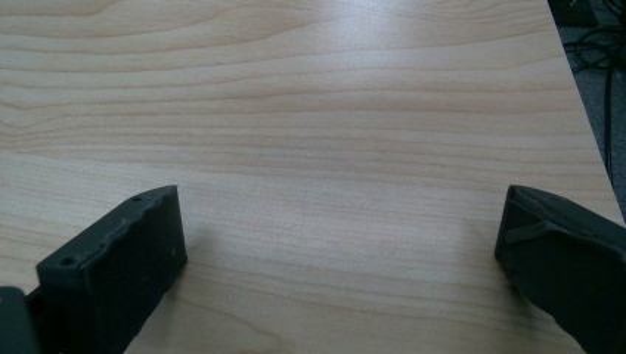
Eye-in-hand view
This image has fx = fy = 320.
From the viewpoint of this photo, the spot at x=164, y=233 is 78 millimeters away.
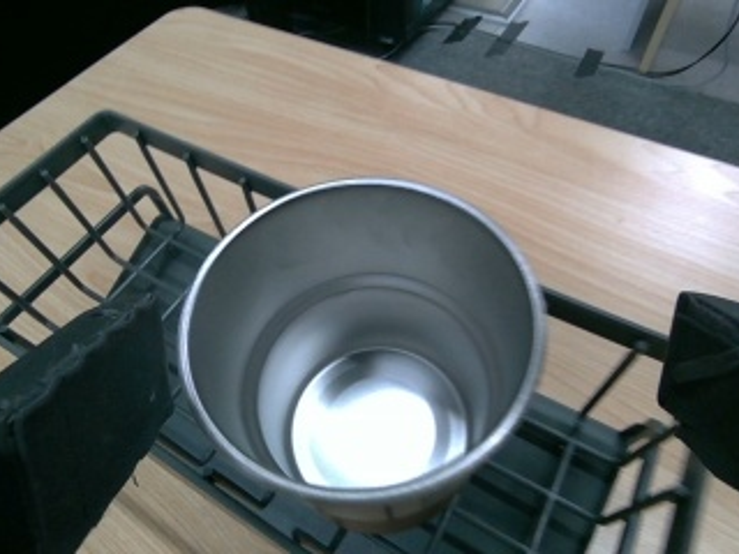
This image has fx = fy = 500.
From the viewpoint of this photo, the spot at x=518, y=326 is 115 millimeters away.
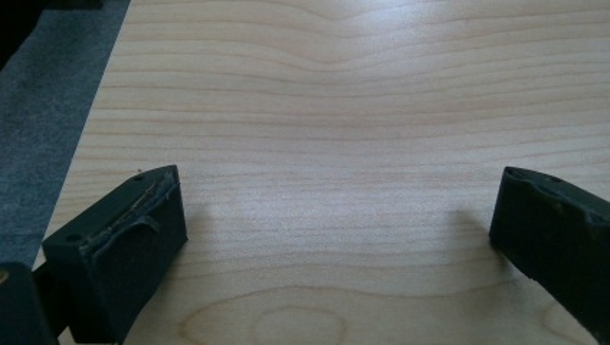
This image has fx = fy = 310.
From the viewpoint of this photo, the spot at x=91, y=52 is 842 millimeters away.
